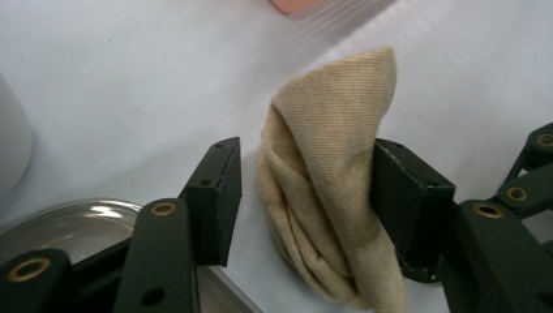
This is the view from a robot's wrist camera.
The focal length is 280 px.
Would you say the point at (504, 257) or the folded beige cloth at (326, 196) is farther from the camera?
Looks like the folded beige cloth at (326, 196).
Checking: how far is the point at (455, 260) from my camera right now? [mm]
Around 63 mm.
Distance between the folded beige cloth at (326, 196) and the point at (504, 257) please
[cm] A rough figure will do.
Around 4 cm.
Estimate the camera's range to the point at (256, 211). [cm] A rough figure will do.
Depth: 11 cm.
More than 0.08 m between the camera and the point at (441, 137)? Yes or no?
yes
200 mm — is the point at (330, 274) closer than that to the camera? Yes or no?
yes
